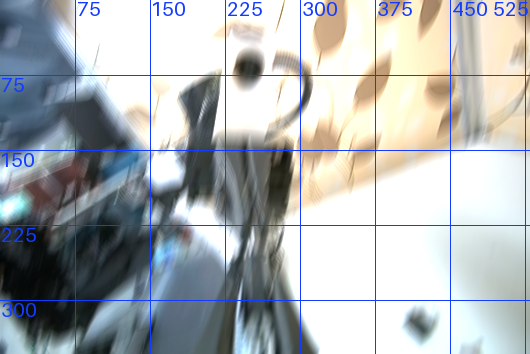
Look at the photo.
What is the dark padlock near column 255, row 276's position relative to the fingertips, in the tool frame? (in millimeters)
right 1 mm / up 9 mm / back 2 mm

